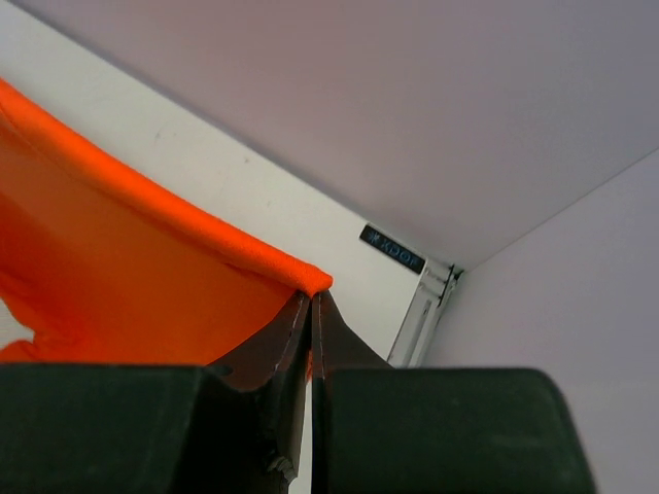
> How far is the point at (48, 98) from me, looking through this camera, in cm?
approx. 57.2 centimetres
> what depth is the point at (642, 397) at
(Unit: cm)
approx. 27.0 centimetres
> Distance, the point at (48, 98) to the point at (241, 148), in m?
approx. 0.278 metres
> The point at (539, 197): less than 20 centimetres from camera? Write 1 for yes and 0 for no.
0
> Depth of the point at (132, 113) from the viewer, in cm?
approx. 60.0 centimetres
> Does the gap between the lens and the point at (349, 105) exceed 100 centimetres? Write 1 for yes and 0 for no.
0
